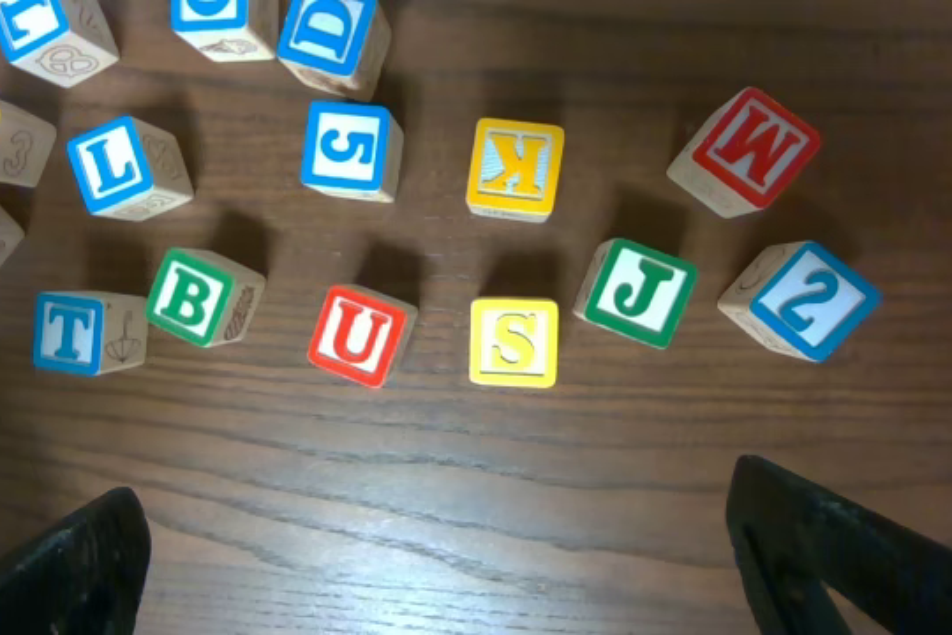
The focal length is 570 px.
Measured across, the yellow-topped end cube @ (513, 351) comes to 0.029 metres.
